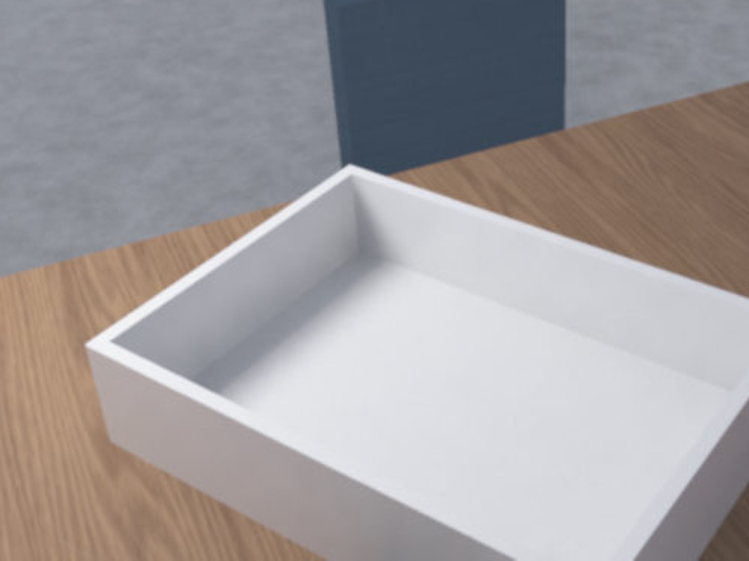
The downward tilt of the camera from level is 35°.
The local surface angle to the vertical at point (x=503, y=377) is 90°.
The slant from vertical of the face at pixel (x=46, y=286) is 90°.
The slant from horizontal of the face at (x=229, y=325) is 90°.
